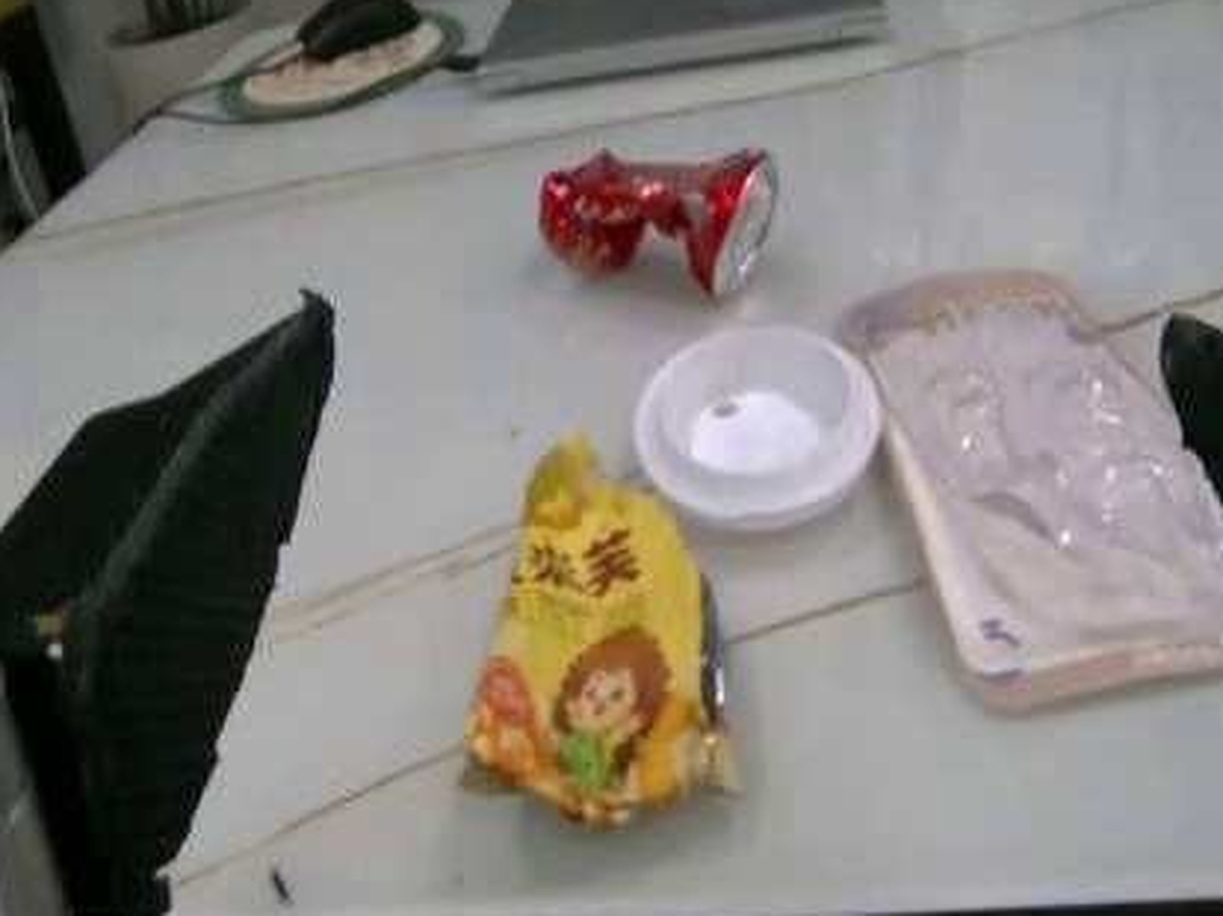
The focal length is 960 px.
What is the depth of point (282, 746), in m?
0.305
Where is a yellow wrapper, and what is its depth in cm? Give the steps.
Location: (595, 669)
Opposite edges: (501, 609), (721, 667)
Size in pixels = √((721 - 501)² + (667 - 609)²) = 228 px
True size ≈ 6.5 cm
Distance from the camera = focal length × true size / size in pixels = 960 × 6.5 / 228 = 27.4 cm
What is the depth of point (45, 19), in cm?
271.8
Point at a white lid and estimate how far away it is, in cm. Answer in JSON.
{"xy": [751, 424], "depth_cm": 39.0}
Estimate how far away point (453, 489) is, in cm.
39.1
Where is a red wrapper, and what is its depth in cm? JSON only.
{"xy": [669, 214], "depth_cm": 46.1}
